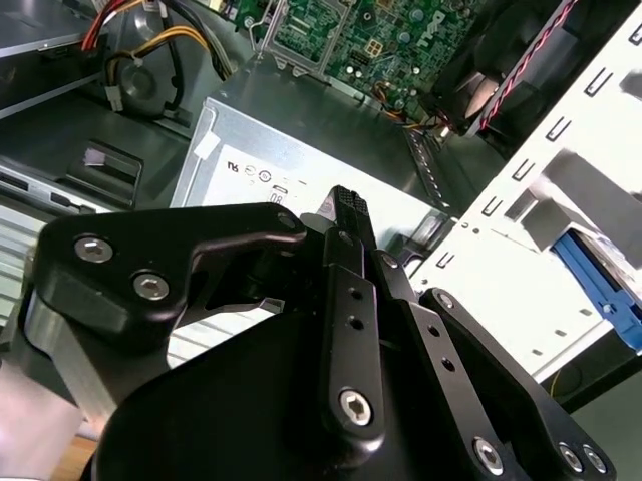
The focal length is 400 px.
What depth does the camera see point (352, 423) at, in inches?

2.4

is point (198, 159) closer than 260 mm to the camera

Yep.

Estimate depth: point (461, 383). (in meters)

0.080

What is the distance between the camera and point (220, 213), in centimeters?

10.3

